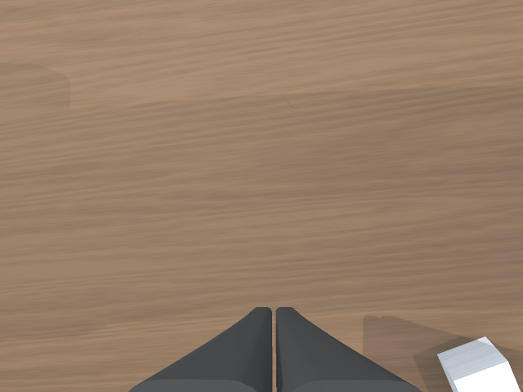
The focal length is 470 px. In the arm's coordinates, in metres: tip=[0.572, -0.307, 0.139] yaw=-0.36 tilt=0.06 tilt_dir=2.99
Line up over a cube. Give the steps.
Cube: pixel (478, 368)
Spot straight below the gripper: (282, 261)
Gap right in the picture ≈ 0.082 m
Gap up in the picture ≈ -0.039 m
Picture right, in the arm's axes = (cos(yaw), sin(yaw)) = (cos(-0.36), sin(-0.36)) = (0.936, -0.352)
Picture up, in the arm's axes = (-sin(yaw), cos(yaw)) = (0.352, 0.936)
Move = gap right × picture right + gap up × picture up = 0.082 × (0.936, -0.352) + (-0.039) × (0.352, 0.936) = (0.063, -0.065) m
Target = tip + move = (0.572, -0.307) + (0.063, -0.065) = (0.635, -0.372) m
Length of the move = √(0.063² + (-0.065)²) = 0.091 m
Lined up before the move (within 0.02 m)? 0.091 ≥ 0.02, so no
